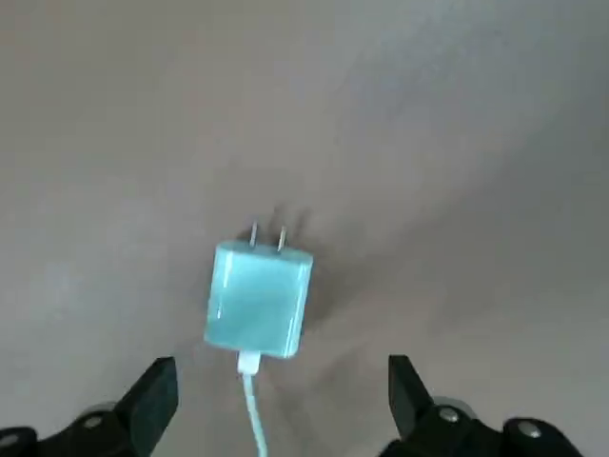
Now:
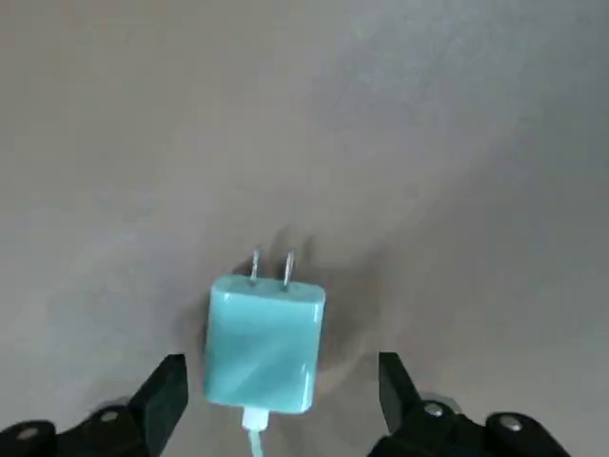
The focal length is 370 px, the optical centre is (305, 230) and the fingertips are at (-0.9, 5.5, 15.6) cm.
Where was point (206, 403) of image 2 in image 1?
[208, 346]
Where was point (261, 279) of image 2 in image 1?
[259, 244]
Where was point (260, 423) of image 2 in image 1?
[252, 366]
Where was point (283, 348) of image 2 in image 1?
[274, 299]
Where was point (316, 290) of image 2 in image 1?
[306, 256]
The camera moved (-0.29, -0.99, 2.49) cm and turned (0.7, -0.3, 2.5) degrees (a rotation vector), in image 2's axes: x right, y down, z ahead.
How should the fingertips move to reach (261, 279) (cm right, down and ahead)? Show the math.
Match in image 1: (259, 244)
Lens distortion: small
Corrected for the turn = (259, 244) rotated by (-0.7, 0.3, -2.5) degrees = (262, 250)
Disparity in y = 250 - 279 = -29 px
Pixels from centre = 250 - 230 = 20 px
Depth = (focal length * move down - pixels from centre * move ahead) / disparity = (370 * (-0.99) - 20 * 2.49) / (-29) = (-366.3 - 49.8) / (-29) = -416.1 / (-29) = 14.3 cm
Right of the camera = (x - centre x) * depth / focal length = (261 - 305) * 14.3 / 370 = -1.7 cm
Down from the camera = (y - centre y) * depth / focal length = (279 - 230) * 14.3 / 370 = 1.9 cm
From the fingertips = (right, down, depth) - fingertips = (-1.7, 1.9, 14.3) - (-0.9, 5.5, 15.6) = (-0.8, -3.6, -1.3) cm
If I closed now, would that point be between the fingertips? no
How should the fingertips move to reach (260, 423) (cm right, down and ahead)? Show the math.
Match in image 1: (252, 366)
Lens distortion: small
Corrected for the turn = (252, 366) rotated by (-0.7, 0.3, -2.5) degrees = (260, 373)
Disparity in y = 373 - 423 = -50 px
Pixels from centre = 373 - 230 = 143 px
Depth = (focal length * move down - pixels from centre * move ahead) / disparity = (370 * (-0.99) - 143 * 2.49) / (-50) = (-366.3 - 356.07) / (-50) = -722.37 / (-50) = 14.4 cm
Right of the camera = (x - centre x) * depth / focal length = (260 - 305) * 14.4 / 370 = -1.8 cm
Down from the camera = (y - centre y) * depth / focal length = (423 - 230) * 14.4 / 370 = 7.5 cm
From the fingertips = (right, down, depth) - fingertips = (-1.8, 7.5, 14.4) - (-0.9, 5.5, 15.6) = (-0.9, 2.0, -1.2) cm
If I closed now, would that point be between the fingertips? no
